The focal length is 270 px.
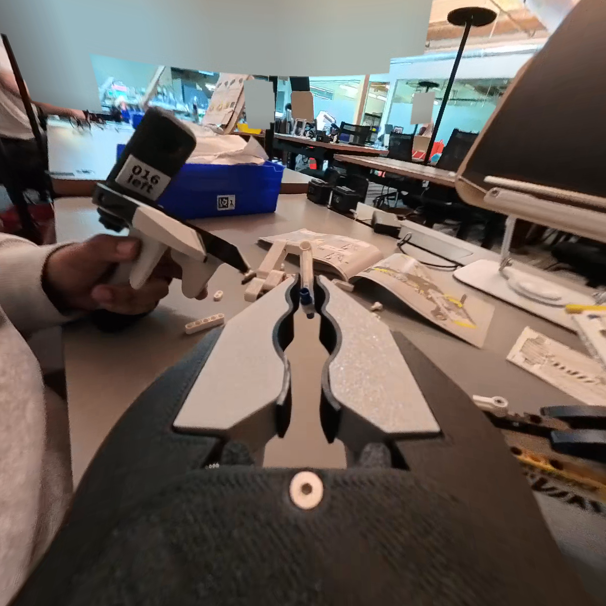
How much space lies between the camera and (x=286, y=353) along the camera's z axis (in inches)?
10.26

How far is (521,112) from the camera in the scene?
14.60 inches

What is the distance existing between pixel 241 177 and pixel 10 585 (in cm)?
57.3

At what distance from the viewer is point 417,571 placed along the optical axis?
1.61 inches

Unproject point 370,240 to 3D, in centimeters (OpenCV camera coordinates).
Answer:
(14.4, -13.4, 57.9)

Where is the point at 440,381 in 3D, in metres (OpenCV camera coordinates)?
(0.038, 0.022, 0.075)

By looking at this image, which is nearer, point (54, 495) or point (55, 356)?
point (54, 495)

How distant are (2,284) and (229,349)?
0.262 meters

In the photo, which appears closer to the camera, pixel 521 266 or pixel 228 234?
pixel 228 234

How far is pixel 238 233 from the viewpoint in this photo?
51.1 cm

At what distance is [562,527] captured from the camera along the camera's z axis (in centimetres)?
16.3

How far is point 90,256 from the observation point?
0.218 metres

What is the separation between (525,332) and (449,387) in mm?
364

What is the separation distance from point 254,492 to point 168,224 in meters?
0.178

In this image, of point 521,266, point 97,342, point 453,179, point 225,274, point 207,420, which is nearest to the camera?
point 207,420

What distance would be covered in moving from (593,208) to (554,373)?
0.680 ft

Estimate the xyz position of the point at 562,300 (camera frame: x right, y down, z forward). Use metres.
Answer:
(0.405, -0.004, 0.420)

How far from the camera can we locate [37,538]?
0.140 meters

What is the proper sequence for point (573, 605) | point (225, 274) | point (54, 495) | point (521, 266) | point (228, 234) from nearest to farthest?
1. point (573, 605)
2. point (54, 495)
3. point (225, 274)
4. point (228, 234)
5. point (521, 266)

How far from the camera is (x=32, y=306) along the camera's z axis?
0.758 ft

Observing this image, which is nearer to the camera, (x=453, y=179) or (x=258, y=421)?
(x=258, y=421)

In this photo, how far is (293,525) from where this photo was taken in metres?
0.046

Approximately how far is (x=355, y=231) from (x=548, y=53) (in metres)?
0.375
